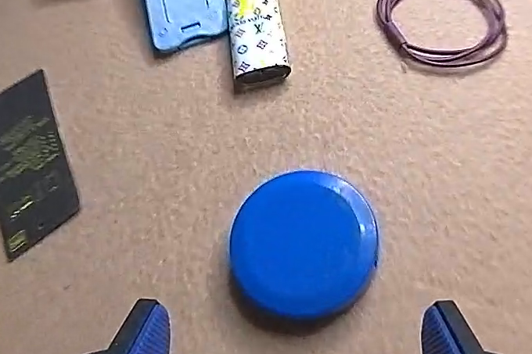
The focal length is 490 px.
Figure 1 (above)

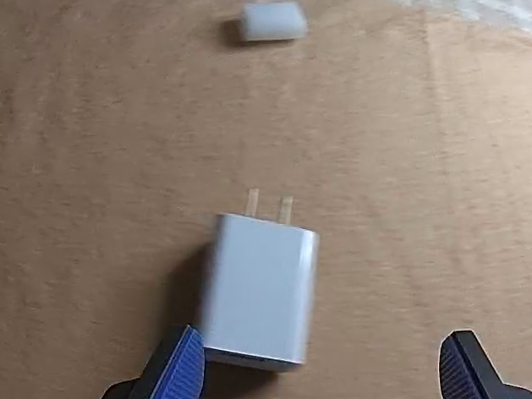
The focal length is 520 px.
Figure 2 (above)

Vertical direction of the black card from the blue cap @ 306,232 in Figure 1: up
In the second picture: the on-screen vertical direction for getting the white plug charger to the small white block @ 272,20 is up
